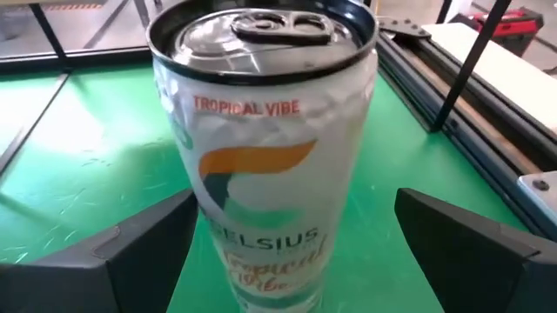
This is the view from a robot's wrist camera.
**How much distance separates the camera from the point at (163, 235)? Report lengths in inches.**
3.2

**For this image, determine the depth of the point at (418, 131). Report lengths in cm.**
26.8

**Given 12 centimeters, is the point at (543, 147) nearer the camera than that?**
nope

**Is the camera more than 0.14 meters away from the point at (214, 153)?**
nope

